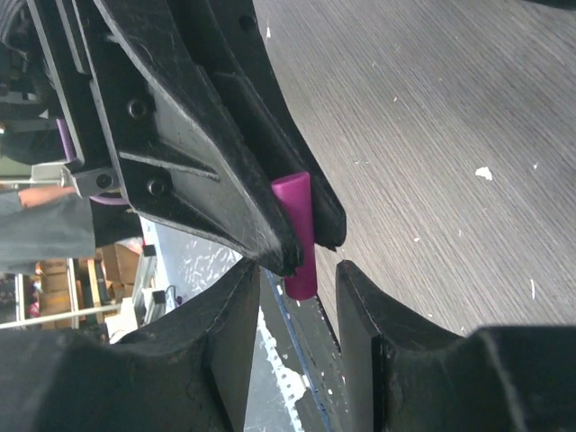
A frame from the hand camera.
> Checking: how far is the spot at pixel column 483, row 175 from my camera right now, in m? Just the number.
0.209
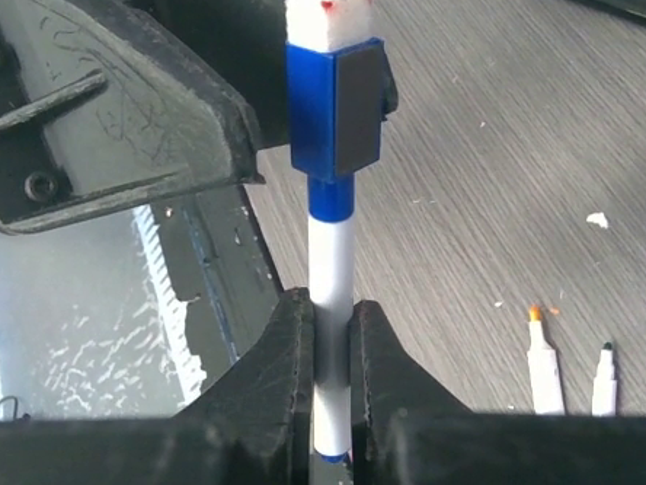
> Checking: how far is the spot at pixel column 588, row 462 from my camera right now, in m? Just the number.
0.032
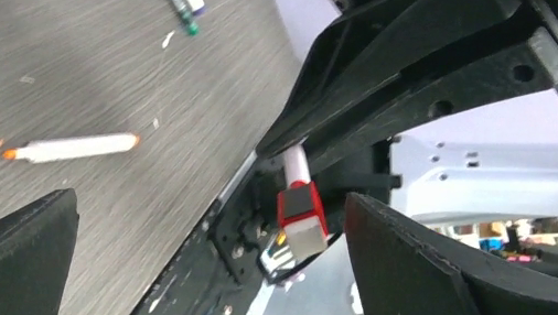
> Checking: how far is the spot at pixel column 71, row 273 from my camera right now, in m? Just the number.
0.294
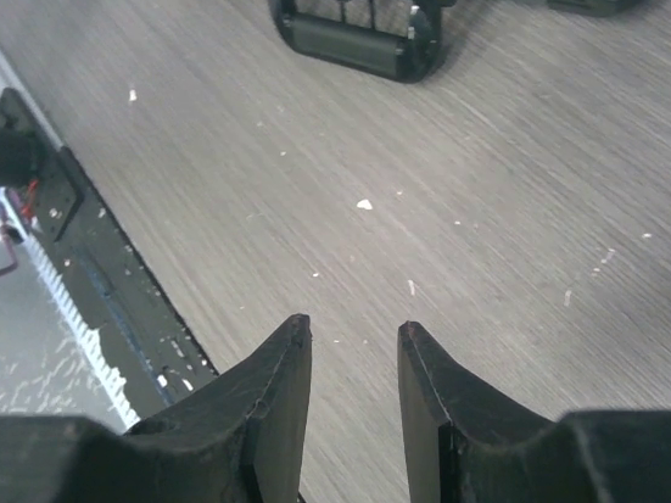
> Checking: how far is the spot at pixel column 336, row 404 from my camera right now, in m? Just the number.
0.368
